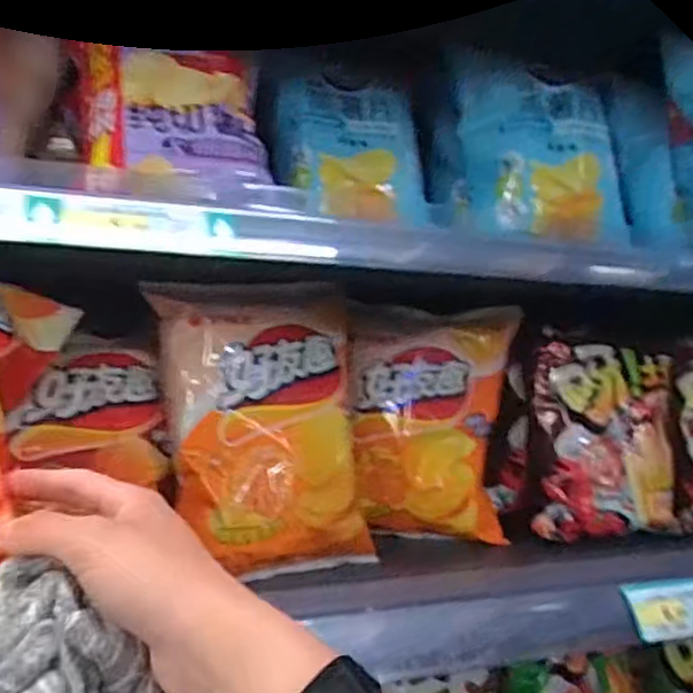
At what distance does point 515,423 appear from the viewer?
2.307ft

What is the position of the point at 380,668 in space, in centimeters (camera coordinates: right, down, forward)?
(3.0, 28.7, 65.5)

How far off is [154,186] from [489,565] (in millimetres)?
462

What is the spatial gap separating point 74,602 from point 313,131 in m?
0.457

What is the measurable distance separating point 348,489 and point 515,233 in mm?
266

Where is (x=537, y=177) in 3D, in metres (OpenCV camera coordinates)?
(0.168, -0.149, 0.646)

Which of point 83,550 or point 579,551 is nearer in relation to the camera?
point 83,550

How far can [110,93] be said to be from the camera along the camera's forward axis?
0.529 meters

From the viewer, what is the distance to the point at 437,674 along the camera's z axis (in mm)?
646

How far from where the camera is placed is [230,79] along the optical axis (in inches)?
21.72

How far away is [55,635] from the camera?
0.308 meters

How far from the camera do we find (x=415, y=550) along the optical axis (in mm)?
707

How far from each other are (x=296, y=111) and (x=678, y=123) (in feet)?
1.190

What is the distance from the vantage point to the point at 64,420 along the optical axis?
50.1cm

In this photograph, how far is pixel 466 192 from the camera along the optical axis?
691mm

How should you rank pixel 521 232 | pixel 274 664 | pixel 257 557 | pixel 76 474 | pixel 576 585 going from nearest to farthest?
pixel 274 664
pixel 76 474
pixel 257 557
pixel 521 232
pixel 576 585

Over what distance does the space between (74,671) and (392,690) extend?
398 mm

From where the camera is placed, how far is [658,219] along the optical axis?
2.308 feet

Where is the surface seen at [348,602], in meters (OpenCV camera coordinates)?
(0.002, 0.245, 0.701)

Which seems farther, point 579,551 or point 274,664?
point 579,551

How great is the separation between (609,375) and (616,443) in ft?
0.201

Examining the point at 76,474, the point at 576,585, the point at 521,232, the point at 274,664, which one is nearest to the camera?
the point at 274,664

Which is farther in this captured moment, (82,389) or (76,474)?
(82,389)
